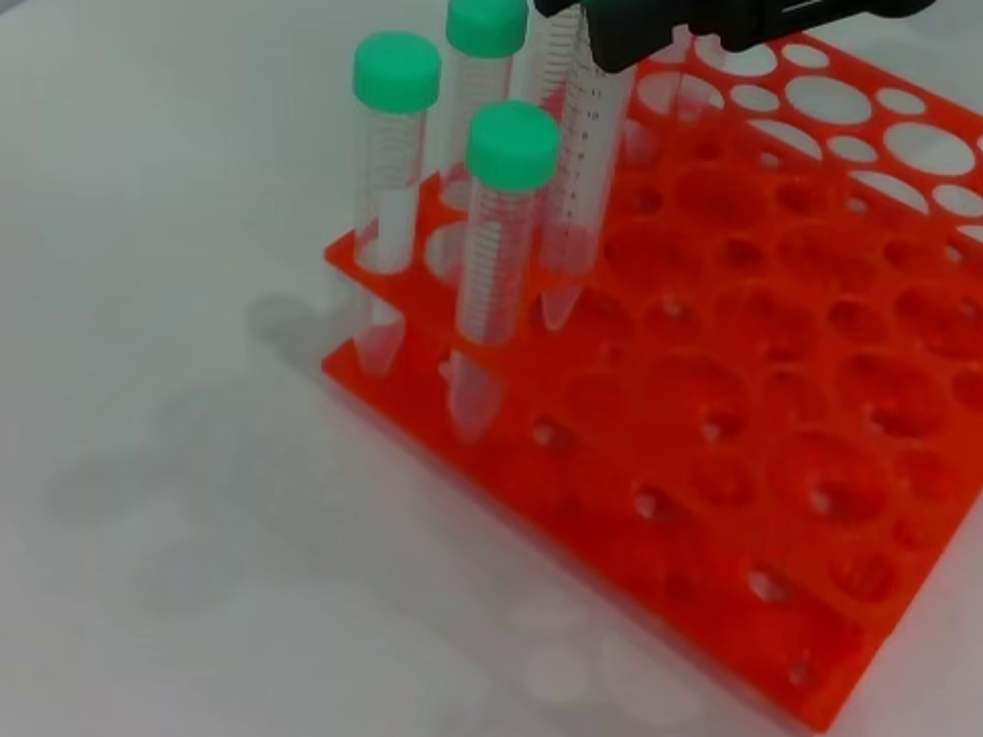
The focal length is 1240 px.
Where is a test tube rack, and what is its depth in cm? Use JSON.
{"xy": [837, 300], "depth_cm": 35.5}
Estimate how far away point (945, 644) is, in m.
0.324
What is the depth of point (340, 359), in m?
0.357
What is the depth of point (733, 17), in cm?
27.0
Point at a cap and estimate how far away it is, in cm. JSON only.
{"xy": [515, 135], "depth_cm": 27.2}
